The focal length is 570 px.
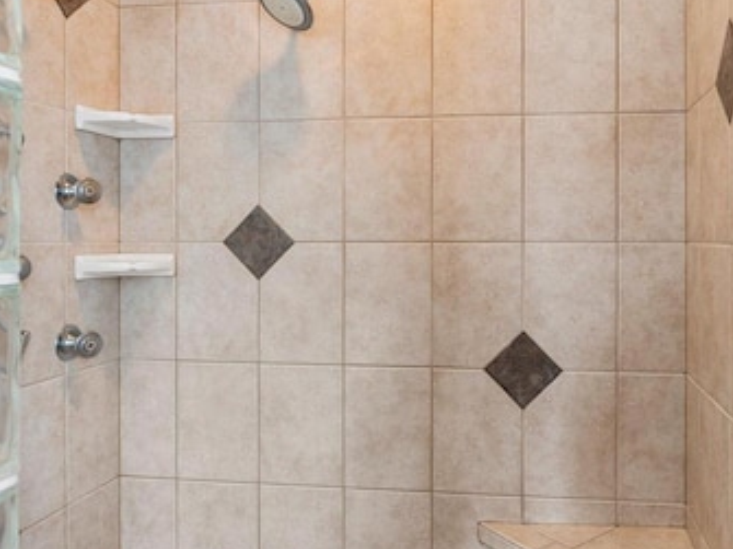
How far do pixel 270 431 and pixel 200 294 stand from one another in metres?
0.40

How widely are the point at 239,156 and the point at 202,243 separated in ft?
0.82

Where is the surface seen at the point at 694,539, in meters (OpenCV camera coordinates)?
(0.73, 0.58, 1.18)

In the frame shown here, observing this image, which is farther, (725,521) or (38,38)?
(38,38)

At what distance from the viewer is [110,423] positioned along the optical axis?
65.1 inches

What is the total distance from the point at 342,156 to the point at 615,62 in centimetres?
71

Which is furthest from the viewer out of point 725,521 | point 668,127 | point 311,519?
point 311,519

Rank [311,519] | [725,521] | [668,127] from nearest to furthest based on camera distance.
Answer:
[725,521], [668,127], [311,519]

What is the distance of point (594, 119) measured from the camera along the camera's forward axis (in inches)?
50.2

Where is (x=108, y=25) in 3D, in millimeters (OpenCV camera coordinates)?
(-649, -654, 1586)

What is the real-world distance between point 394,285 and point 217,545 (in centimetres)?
82

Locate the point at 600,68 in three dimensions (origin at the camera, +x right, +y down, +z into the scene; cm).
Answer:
(57, -50, 126)

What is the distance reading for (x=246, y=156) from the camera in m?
1.54

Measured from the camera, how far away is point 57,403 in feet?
4.88

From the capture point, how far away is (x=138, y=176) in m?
1.62

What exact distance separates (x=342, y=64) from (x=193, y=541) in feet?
4.23

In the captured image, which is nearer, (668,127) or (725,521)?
(725,521)

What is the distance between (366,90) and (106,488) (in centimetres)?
122

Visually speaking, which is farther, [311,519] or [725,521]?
[311,519]

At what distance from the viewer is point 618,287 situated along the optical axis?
128cm

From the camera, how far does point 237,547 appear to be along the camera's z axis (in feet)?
5.23

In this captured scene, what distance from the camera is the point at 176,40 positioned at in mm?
1579

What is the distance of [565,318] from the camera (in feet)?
4.35
